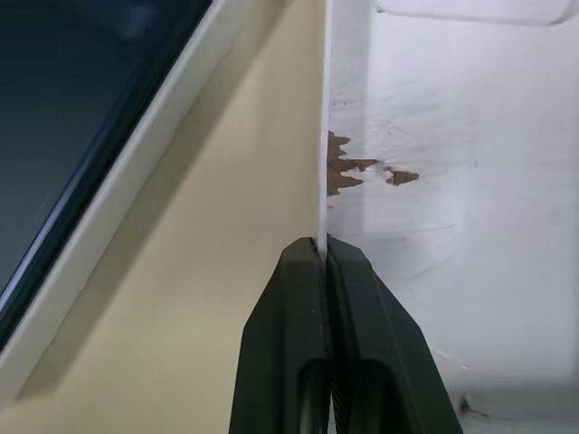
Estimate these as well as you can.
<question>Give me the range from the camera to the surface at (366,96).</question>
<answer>Estimated at 11.4 centimeters.</answer>
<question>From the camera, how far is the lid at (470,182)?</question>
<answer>The depth is 11.3 centimeters.</answer>
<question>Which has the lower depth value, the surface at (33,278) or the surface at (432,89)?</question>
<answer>I'd say the surface at (33,278).</answer>
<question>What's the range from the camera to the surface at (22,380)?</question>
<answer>Estimated at 11.7 centimeters.</answer>
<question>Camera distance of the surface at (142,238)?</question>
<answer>It's about 12.2 centimeters away.</answer>
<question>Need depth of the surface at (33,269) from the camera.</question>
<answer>About 9.2 centimeters from the camera.</answer>
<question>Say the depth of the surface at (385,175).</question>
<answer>I'd say 11.2 centimeters.</answer>
